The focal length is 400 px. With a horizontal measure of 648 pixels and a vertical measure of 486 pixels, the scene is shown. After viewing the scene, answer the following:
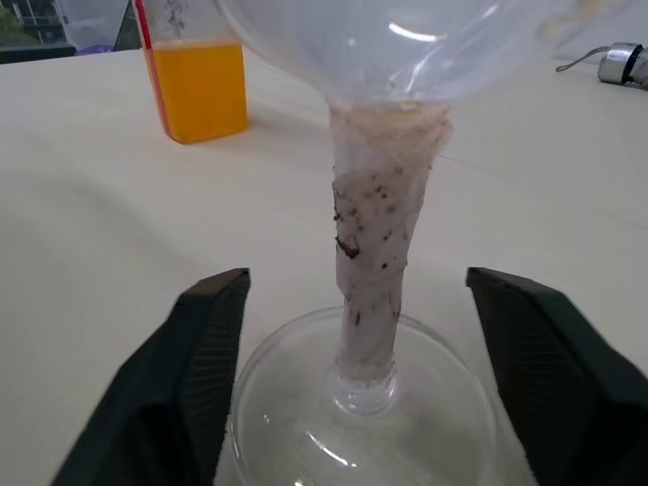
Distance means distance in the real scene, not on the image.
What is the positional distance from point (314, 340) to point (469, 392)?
48mm

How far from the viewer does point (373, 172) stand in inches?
2.53

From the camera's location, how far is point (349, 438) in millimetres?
101

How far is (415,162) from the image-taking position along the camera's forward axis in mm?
63

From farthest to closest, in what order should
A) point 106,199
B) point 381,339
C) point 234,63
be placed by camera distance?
point 234,63 → point 106,199 → point 381,339

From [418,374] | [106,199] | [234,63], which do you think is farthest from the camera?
[234,63]

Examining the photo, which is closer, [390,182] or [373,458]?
[390,182]

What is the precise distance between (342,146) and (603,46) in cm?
58.5

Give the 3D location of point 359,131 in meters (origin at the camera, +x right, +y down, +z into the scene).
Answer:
(0.006, -0.018, 0.061)

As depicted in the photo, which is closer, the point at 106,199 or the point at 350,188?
the point at 350,188

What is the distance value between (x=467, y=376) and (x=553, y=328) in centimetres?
5.2

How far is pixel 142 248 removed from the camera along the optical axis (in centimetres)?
17.5

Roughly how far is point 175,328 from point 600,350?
0.232ft

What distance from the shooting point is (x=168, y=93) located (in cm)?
25.6

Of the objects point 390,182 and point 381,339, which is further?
point 381,339

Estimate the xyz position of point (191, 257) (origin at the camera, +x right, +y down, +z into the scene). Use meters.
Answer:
(-0.054, 0.005, 0.168)

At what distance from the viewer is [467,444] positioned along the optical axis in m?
0.099

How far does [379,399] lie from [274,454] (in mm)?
31

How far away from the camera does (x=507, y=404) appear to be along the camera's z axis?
0.085 metres

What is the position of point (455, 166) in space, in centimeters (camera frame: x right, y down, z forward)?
(8.3, -4.8, 24.2)

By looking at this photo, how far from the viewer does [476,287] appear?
0.101m

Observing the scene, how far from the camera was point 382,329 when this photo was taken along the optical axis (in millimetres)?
88
